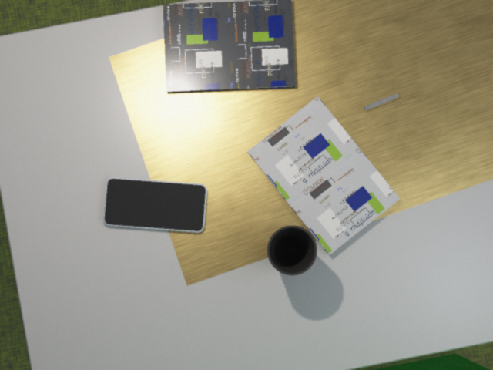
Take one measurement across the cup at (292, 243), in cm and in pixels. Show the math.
Actual size ≈ 6.6 cm
Edges: (292, 225), (292, 274)
Apparent size = 274 - 225 = 49 px
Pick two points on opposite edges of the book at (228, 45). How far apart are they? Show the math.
Actual size ≈ 18.6 cm
Edges: (164, 48), (292, 43)
Apparent size = √((292 - 164)² + (48 - 43)²) = 128 px
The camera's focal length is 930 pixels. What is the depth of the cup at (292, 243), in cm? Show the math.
Depth = focal length · actual size / apparent size = 930 · 6.6 / 49 = 125.3 cm
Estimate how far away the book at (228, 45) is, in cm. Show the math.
Depth = focal length · actual size / apparent size = 930 · 18.6 / 128 = 135.1 cm
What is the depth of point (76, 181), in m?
1.345
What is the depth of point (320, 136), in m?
1.336
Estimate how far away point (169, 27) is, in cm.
134.7
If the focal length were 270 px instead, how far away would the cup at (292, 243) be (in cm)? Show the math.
Depth = focal length · actual size / apparent size = 270 · 6.6 / 49 = 36.4 cm
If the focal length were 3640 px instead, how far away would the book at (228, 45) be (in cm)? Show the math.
Depth = focal length · actual size / apparent size = 3640 · 18.6 / 128 = 528.9 cm
